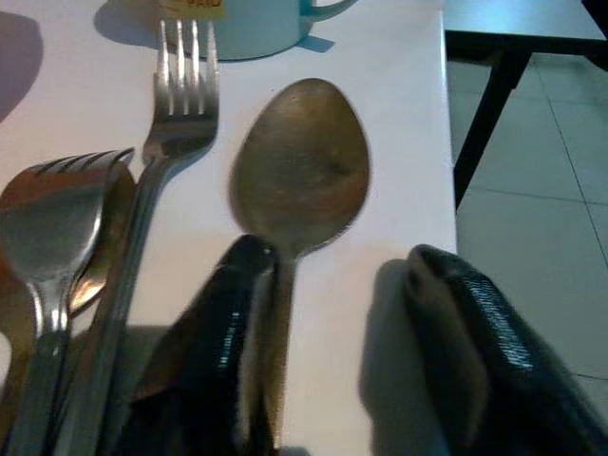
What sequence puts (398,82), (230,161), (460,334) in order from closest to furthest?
1. (460,334)
2. (230,161)
3. (398,82)

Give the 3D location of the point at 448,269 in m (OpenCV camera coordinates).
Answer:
(0.032, 0.009, 0.087)

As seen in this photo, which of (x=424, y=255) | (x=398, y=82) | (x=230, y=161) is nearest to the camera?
(x=424, y=255)

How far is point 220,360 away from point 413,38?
184 millimetres

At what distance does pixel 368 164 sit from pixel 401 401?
2.90 inches

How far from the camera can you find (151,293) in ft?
0.34

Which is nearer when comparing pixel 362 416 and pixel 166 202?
pixel 362 416

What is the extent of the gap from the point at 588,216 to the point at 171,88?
43.90 inches

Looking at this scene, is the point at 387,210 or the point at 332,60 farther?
the point at 332,60

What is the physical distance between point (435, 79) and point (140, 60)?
13.5 centimetres

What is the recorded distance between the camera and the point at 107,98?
0.528 feet

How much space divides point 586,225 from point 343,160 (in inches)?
41.95

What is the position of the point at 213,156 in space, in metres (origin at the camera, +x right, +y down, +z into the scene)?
(-0.032, -0.024, 0.133)

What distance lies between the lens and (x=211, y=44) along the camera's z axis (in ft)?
0.52

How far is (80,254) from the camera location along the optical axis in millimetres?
103

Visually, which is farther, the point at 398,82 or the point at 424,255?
the point at 398,82

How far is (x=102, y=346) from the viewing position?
0.09 metres

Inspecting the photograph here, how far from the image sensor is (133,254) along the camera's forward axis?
0.10m

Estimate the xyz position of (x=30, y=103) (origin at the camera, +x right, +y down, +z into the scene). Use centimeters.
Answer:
(-11.6, -5.2, 16.1)

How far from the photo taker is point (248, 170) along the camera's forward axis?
13.1 centimetres

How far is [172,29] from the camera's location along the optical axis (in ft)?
0.53

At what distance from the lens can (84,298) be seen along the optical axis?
9.9 centimetres
